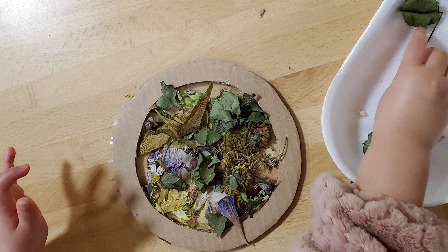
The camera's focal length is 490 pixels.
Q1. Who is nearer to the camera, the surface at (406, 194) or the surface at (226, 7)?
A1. the surface at (406, 194)

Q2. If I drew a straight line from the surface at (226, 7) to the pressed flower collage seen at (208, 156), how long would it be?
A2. 5.1 inches

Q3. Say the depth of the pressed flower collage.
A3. 16.2 inches

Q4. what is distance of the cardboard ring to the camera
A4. 16.8 inches

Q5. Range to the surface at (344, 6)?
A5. 15.9 inches

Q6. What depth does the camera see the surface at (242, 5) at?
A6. 16.4 inches

